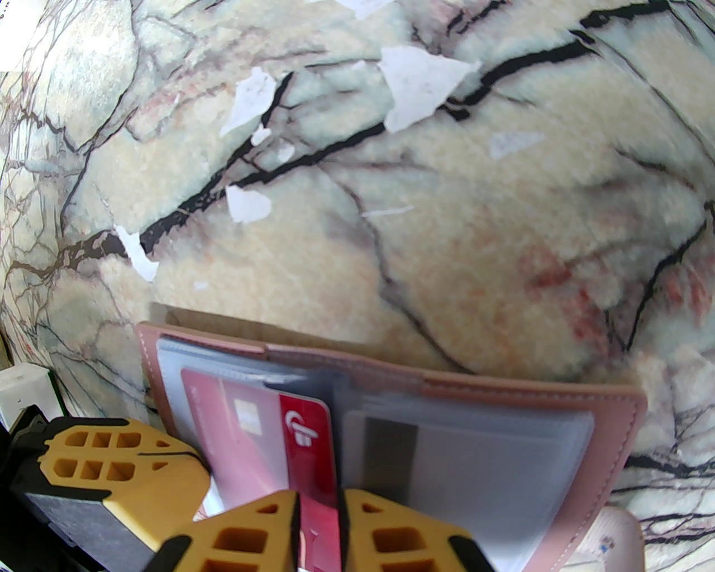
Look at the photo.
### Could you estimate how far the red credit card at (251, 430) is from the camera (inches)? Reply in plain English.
The distance between the camera and the red credit card at (251, 430) comes out to 4.1in.

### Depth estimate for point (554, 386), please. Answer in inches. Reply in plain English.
The distance between the lens and point (554, 386) is 2.7in.

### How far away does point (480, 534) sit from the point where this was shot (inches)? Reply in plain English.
The picture puts point (480, 534) at a depth of 3.1in.

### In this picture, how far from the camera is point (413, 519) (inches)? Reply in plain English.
In this image, the depth of point (413, 519) is roughly 2.7in.

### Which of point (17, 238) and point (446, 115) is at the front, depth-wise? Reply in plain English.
Between point (446, 115) and point (17, 238), the nearer to the camera turns out to be point (446, 115).

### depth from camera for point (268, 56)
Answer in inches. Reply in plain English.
From the look of it, point (268, 56) is 3.4in from the camera.

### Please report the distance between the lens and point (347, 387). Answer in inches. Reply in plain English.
The camera sees point (347, 387) at a depth of 3.6in.

